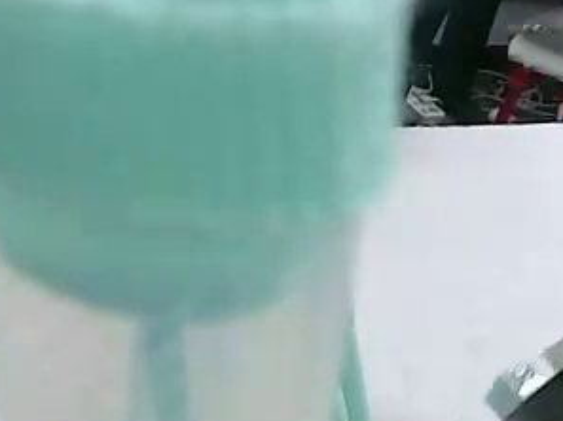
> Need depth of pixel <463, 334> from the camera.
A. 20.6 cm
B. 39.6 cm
B
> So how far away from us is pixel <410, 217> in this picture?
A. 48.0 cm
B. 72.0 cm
A
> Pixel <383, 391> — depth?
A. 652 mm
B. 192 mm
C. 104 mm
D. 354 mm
D
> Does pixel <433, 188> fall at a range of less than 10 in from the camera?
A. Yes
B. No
B
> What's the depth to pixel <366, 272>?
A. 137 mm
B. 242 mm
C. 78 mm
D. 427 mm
D
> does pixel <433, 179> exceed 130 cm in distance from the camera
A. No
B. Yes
A
